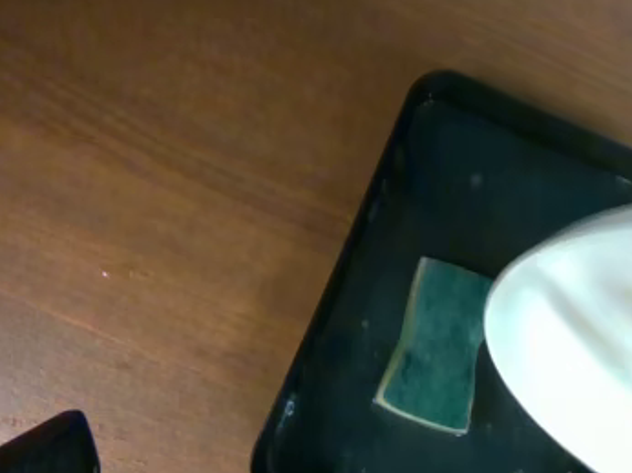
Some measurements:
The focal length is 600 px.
Toward the black tray @ (494, 174), the sponge must move in the image in this vertical direction: up.
For horizontal centring in the image, the sponge has to move to the left.
